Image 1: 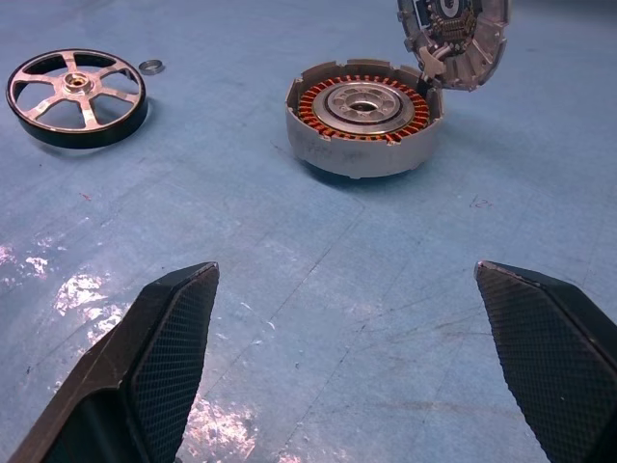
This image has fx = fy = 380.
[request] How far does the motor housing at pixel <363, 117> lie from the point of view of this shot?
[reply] It's 22.9 centimeters away.
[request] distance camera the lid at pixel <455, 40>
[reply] The depth is 20.2 centimeters.
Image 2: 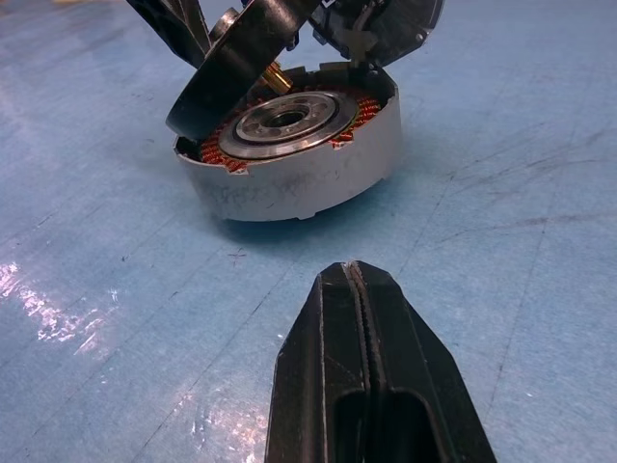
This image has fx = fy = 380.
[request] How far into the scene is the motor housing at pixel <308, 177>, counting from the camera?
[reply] Depth: 13.5 centimeters.
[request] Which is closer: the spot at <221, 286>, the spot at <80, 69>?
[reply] Closer: the spot at <221, 286>
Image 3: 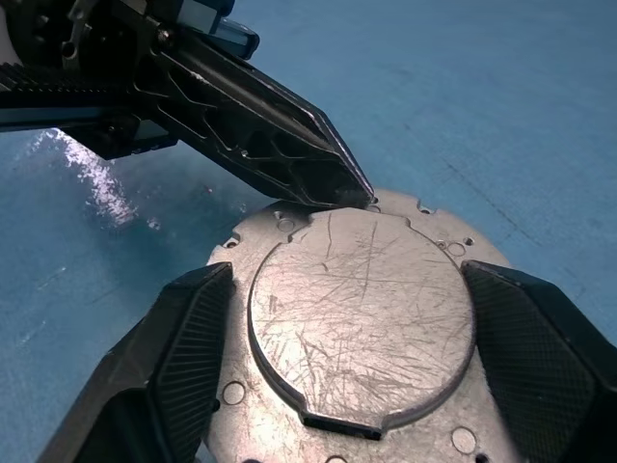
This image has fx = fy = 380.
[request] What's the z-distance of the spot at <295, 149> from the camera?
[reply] Its depth is about 10.7 centimeters.
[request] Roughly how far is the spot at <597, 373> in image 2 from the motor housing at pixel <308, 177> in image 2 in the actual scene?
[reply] 10.3 centimeters
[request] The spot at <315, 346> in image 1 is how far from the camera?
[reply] The camera is 17.0 centimeters from the spot at <315, 346> in image 1.
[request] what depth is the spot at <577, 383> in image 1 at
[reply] It's about 6.6 centimeters away.
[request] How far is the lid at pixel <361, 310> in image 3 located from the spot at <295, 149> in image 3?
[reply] Somewhere around 4.8 centimeters.
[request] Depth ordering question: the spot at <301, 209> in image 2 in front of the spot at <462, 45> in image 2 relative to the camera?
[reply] Yes
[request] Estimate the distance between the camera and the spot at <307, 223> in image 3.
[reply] About 11.2 centimeters from the camera.
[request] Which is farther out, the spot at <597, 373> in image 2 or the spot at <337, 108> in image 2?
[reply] Farther: the spot at <337, 108> in image 2
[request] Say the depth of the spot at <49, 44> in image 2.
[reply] The depth is 48.1 centimeters.
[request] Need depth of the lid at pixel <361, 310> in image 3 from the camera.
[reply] Somewhere near 9.0 centimeters.
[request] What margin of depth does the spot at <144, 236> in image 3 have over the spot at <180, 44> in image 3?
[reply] Estimated 7.1 centimeters.
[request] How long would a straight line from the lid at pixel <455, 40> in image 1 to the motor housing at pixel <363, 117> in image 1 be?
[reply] Around 6.3 centimeters.
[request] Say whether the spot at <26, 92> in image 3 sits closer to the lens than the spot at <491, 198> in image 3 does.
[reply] Yes
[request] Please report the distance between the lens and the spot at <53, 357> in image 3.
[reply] Roughly 14.2 centimeters from the viewpoint.
